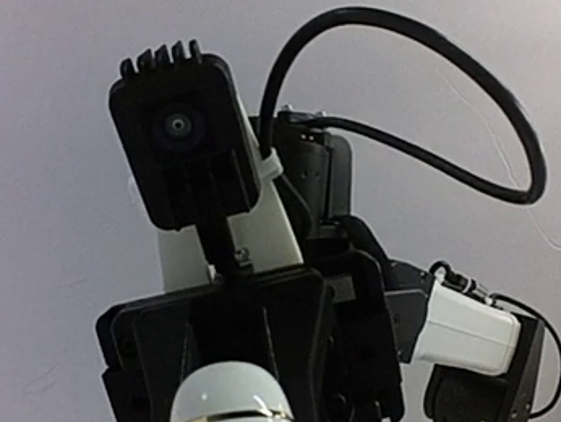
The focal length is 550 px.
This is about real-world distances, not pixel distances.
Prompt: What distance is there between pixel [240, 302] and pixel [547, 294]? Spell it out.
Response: twenty-eight inches

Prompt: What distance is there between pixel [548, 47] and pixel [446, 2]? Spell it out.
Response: seven inches

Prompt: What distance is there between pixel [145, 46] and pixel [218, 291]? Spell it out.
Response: twenty-five inches

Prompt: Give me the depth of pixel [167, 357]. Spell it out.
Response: six inches

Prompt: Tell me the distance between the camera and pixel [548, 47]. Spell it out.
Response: twenty-nine inches

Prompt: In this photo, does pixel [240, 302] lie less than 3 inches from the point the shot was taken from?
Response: no

